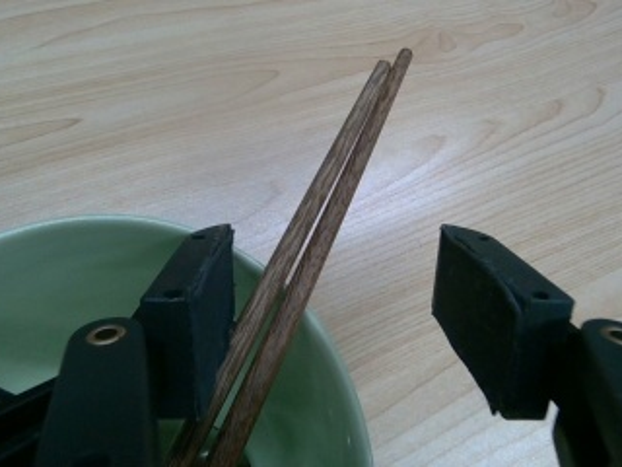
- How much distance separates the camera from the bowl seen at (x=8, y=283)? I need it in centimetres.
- About 10 cm
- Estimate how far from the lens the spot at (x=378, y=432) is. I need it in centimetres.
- About 16 cm
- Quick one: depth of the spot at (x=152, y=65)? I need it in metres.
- About 0.20 m
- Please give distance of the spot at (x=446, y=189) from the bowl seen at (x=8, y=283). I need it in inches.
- About 7 in
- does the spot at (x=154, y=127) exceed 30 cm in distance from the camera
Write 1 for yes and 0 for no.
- 0
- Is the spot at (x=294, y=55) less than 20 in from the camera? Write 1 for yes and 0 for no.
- 1
